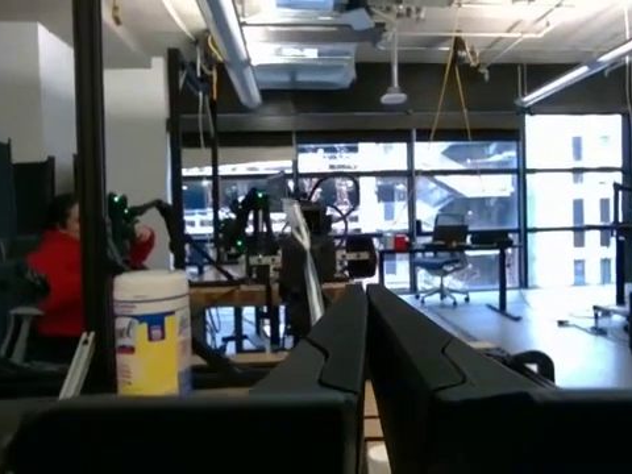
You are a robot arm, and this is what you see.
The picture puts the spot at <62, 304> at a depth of 2.06 metres.
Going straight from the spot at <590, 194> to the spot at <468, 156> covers 1.48 metres.
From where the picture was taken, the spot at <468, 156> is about 4.83 metres away.
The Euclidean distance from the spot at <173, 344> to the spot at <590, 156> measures 5.45 metres.
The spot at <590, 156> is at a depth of 4.78 metres.
